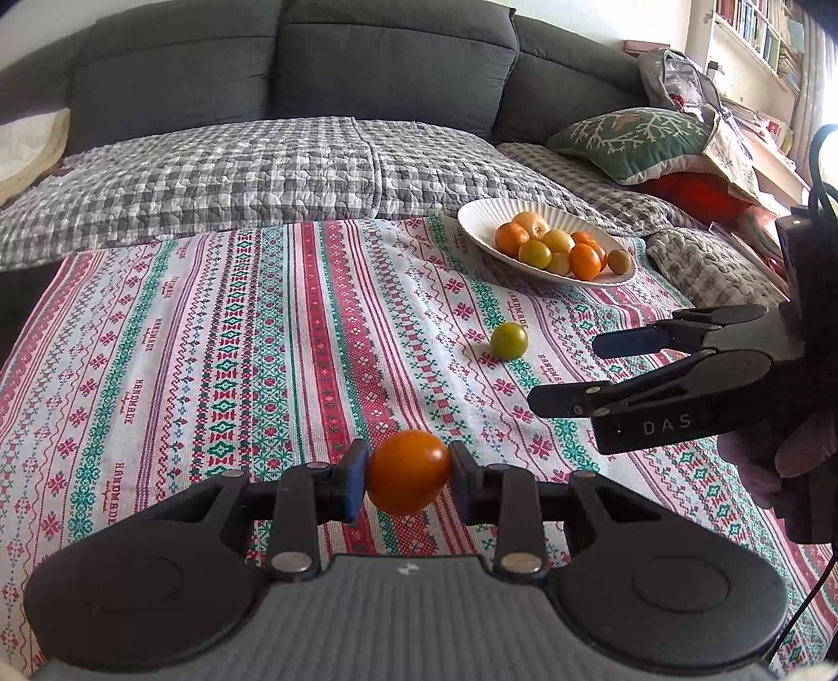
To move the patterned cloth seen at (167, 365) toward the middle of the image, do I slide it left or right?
right
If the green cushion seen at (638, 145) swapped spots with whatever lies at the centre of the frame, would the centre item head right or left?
right
